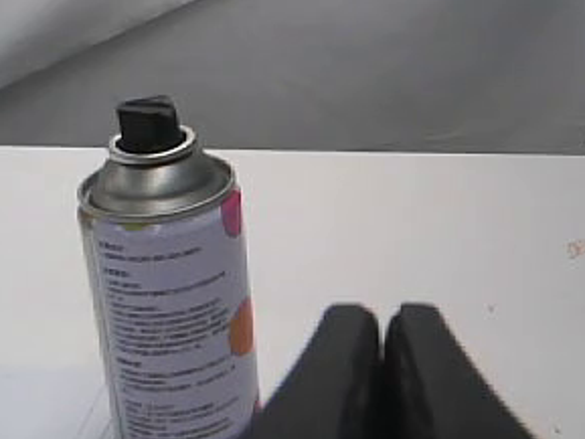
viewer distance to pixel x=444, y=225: 60.3 centimetres
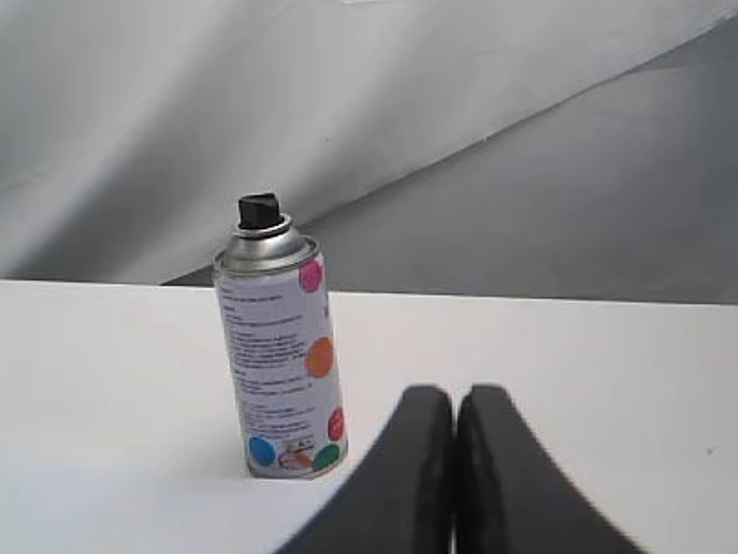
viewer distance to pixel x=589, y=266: 100.1 centimetres
